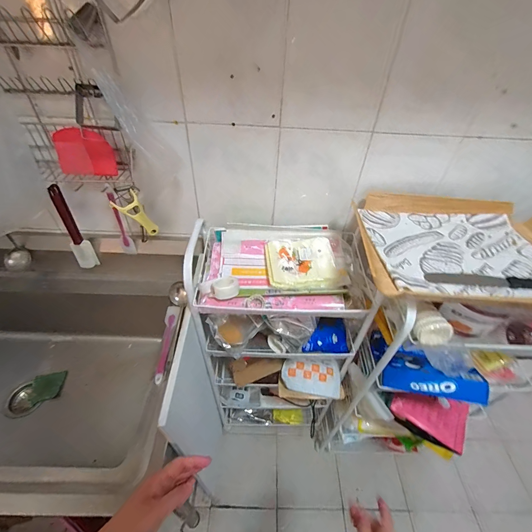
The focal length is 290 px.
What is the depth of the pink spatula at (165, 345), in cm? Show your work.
Edges: (175, 305), (155, 384)
Physical span ≈ 20.0 cm
Span in the image = sqrt((175 - 155)^2 + (384 - 305)^2) = 81 px
Depth = focal length * physical span / span in the image = 290 * 20.0 / 81 = 71.6 cm
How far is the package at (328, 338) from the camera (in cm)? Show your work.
Edges: (301, 347), (348, 348)
Physical span ≈ 12.7 cm
Span in the image = sqrt((348 - 301)^2 + (348 - 347)^2) = 47 px
Depth = focal length * physical span / span in the image = 290 * 12.7 / 47 = 78.4 cm
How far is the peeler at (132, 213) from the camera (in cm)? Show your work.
Edges: (129, 189), (157, 234)
Physical span ≈ 13.4 cm
Span in the image = sqrt((157 - 129)^2 + (234 - 189)^2) = 53 px
Depth = focal length * physical span / span in the image = 290 * 13.4 / 53 = 73.3 cm
